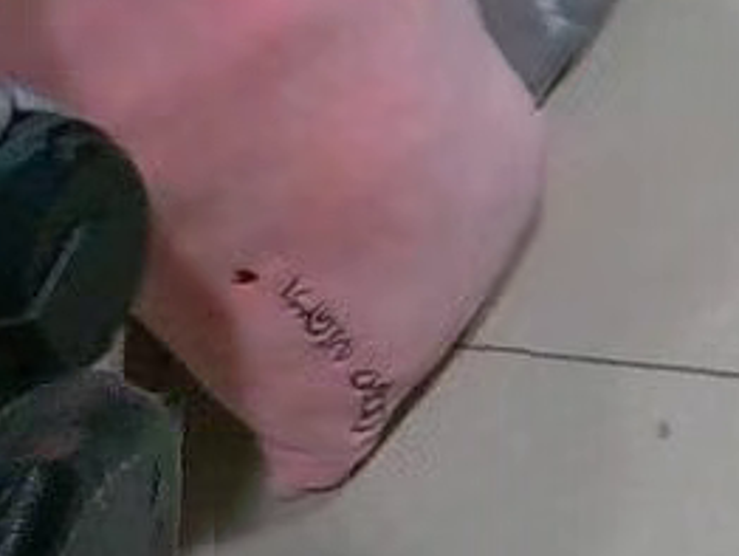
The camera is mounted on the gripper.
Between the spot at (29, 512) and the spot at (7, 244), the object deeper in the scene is the spot at (7, 244).
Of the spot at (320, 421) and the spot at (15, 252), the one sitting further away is the spot at (320, 421).
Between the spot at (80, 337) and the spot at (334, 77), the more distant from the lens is the spot at (334, 77).
